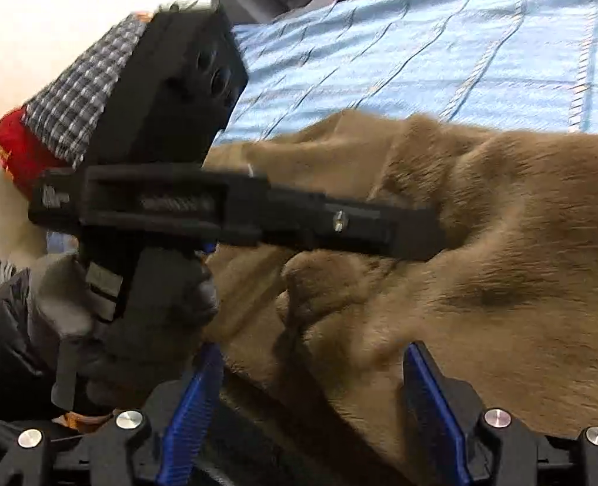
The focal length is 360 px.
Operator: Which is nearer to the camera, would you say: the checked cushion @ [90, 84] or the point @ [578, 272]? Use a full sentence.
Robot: Looking at the checked cushion @ [90, 84] and the point @ [578, 272], the camera sits closer to the point @ [578, 272].
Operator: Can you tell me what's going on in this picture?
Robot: A gloved hand holds a black gripper device over fuzzy brown fabric, with a striped blue cloth and a checked item behind it.
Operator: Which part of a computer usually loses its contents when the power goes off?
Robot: The RAM.
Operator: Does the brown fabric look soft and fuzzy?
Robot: Yes, it has a soft, fuzzy texture.
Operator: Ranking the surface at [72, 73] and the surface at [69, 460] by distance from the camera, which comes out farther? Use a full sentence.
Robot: From the camera's viewpoint, the farther of the surface at [72, 73] and the surface at [69, 460] is the surface at [72, 73].
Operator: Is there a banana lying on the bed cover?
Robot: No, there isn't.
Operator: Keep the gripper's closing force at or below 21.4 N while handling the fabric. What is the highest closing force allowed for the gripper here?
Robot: The closing force may be at most 21.4 N.
